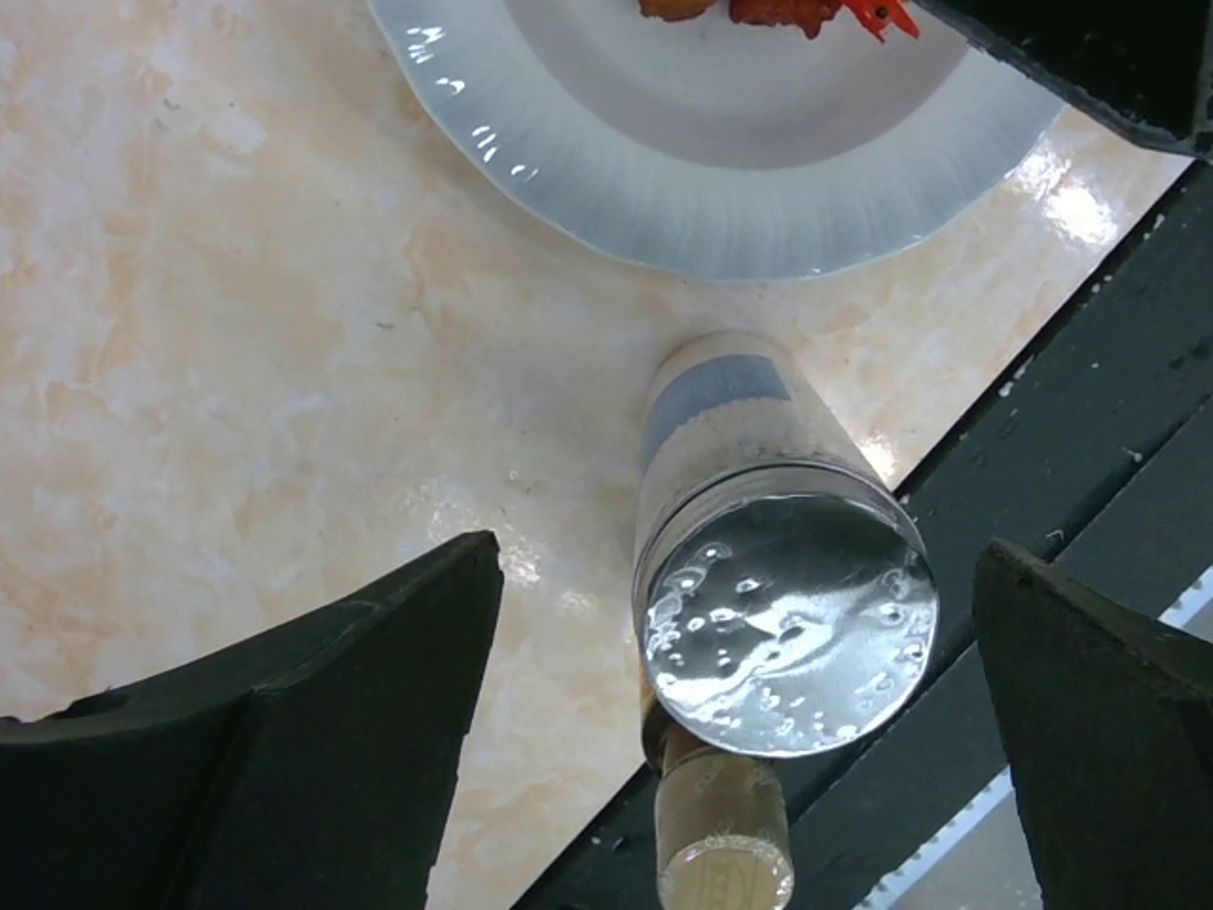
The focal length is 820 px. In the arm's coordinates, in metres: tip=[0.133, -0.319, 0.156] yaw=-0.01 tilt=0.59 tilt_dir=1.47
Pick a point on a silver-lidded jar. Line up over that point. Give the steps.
Silver-lidded jar: at (783, 592)
Going straight down, the gripper lands at: (727, 561)
Offset right in the image ≈ 0.010 m
Offset up in the image ≈ -0.004 m
Image right, in the arm's axes = (cos(yaw), sin(yaw)) = (cos(-0.01), sin(-0.01)) = (1.000, -0.010)
Image up, in the arm's axes = (-sin(yaw), cos(yaw)) = (0.010, 1.000)
Move = offset right × image right + offset up × image up = 0.010 × (1.000, -0.010) + (-0.004) × (0.010, 1.000) = (0.010, -0.004) m
Goal = tip + move = (0.133, -0.319) + (0.010, -0.004) = (0.143, -0.323) m
Length of the move = √(0.010² + (-0.004)²) = 0.011 m
Lined up before moving (within 0.02 m)? 0.011 < 0.02, so yes
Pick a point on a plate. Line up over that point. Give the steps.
Plate: at (740, 152)
Going straight down, the gripper lands at: (727, 561)
Offset right in the image ≈ 0.010 m
Offset up in the image ≈ 0.079 m
Image right, in the arm's axes = (cos(yaw), sin(yaw)) = (cos(-0.01), sin(-0.01)) = (1.000, -0.010)
Image up, in the arm's axes = (-sin(yaw), cos(yaw)) = (0.010, 1.000)
Move = offset right × image right + offset up × image up = 0.010 × (1.000, -0.010) + 0.079 × (0.010, 1.000) = (0.011, 0.079) m
Goal = tip + move = (0.133, -0.319) + (0.011, 0.079) = (0.144, -0.240) m
Length of the move = √(0.011² + 0.079²) = 0.080 m
Lined up before moving (within 0.02 m)? 0.080 ≥ 0.02, so no
